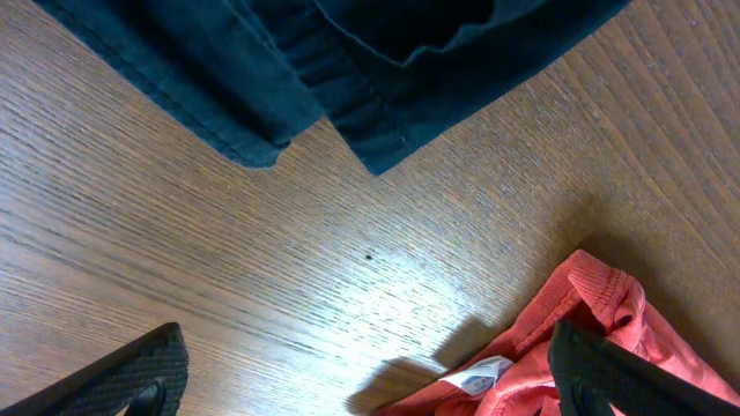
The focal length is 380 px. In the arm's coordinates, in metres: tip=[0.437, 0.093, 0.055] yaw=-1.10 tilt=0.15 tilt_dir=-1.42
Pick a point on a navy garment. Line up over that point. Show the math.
Navy garment: at (252, 65)
Going straight down, the gripper lands at: (346, 216)
Gap right in the image ~ -0.024 m
Gap up in the image ~ 0.061 m
Image right, in the arm's axes = (cos(yaw), sin(yaw)) = (cos(-1.10), sin(-1.10)) = (0.454, -0.891)
Image up, in the arm's axes = (-sin(yaw), cos(yaw)) = (0.891, 0.454)
Move = gap right * image right + gap up * image up = -0.024 * (0.454, -0.891) + 0.061 * (0.891, 0.454) = (0.043, 0.049) m
Goal = tip + move = (0.437, 0.093) + (0.043, 0.049) = (0.480, 0.142) m
Distance to move = sqrt(0.043**2 + 0.049**2) = 0.065 m
Lined up before the move (within 0.02 m)? 0.065 >= 0.02, so no
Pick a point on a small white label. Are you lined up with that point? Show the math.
Small white label: at (476, 379)
Going straight down, the gripper lands at: (346, 216)
Gap right in the image ~ 0.069 m
Gap up in the image ~ -0.103 m
Image right, in the arm's axes = (cos(yaw), sin(yaw)) = (cos(-1.10), sin(-1.10)) = (0.454, -0.891)
Image up, in the arm's axes = (-sin(yaw), cos(yaw)) = (0.891, 0.454)
Move = gap right * image right + gap up * image up = 0.069 * (0.454, -0.891) + (-0.103) * (0.891, 0.454) = (-0.060, -0.108) m
Goal = tip + move = (0.437, 0.093) + (-0.060, -0.108) = (0.377, -0.015) m
Distance to move = sqrt((-0.060)**2 + (-0.108)**2) = 0.124 m
Lined up (within 0.02 m)? 0.124 >= 0.02, so no
